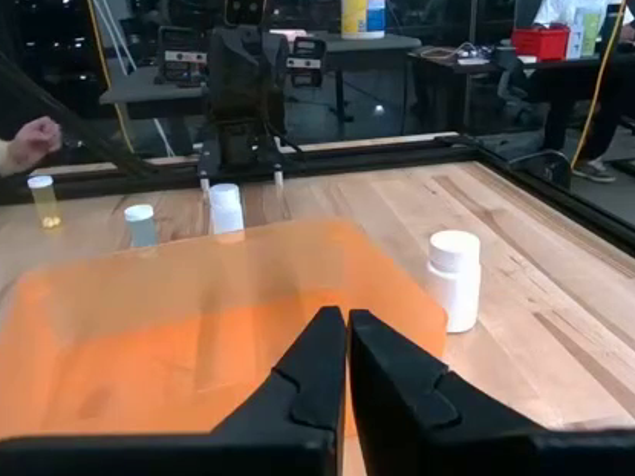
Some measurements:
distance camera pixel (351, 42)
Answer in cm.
Maybe 137.9 centimeters.

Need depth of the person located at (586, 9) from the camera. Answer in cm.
The camera is 264.3 centimeters from the person located at (586, 9).

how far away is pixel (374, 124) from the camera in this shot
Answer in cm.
The depth is 350.7 centimeters.

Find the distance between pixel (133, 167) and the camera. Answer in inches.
It's roughly 27.8 inches from the lens.

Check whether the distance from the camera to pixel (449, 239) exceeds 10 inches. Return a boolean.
true

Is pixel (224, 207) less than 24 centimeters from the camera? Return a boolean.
false

